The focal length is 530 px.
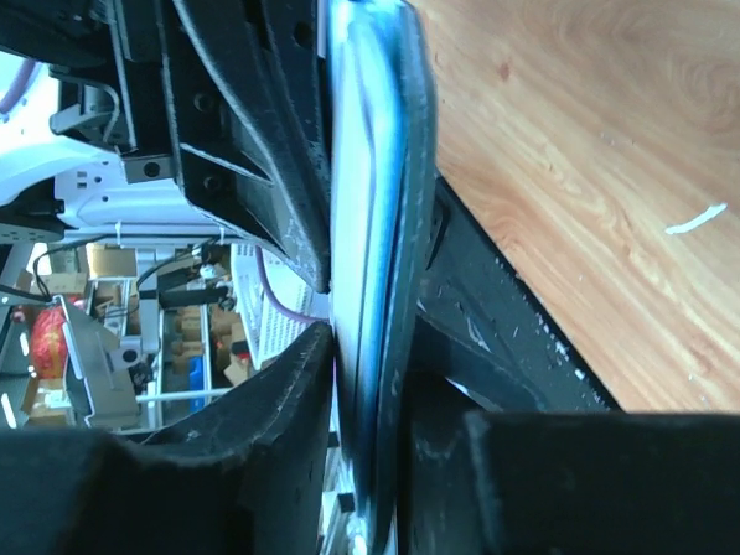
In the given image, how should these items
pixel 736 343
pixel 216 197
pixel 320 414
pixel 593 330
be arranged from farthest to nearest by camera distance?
1. pixel 593 330
2. pixel 736 343
3. pixel 216 197
4. pixel 320 414

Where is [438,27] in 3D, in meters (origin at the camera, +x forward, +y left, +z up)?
(0.513, -0.067, 0.244)

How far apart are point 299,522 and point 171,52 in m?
0.148

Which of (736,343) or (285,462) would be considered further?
(736,343)

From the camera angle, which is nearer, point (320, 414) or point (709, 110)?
point (320, 414)

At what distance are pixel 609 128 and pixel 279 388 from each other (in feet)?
0.923

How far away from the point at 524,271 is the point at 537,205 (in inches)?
1.96

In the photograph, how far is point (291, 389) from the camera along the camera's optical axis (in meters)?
0.097

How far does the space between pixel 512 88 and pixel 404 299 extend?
1.157 ft

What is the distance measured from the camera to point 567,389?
344 millimetres

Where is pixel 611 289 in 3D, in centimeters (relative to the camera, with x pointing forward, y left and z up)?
(30.6, -14.1, -0.7)

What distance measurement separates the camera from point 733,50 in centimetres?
23.3

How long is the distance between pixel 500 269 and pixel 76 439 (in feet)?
1.318

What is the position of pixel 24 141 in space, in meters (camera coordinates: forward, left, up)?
(0.341, 0.222, 0.087)

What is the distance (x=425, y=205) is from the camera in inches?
3.40

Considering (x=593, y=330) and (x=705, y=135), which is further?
(x=593, y=330)

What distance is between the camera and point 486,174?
43.4 centimetres

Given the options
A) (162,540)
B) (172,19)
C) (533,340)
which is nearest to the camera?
(162,540)

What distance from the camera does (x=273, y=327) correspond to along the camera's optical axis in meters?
1.036

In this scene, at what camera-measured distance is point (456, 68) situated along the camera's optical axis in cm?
47.8

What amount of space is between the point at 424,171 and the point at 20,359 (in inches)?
229.94

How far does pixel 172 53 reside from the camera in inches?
6.76

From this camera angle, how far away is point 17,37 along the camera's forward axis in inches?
8.79
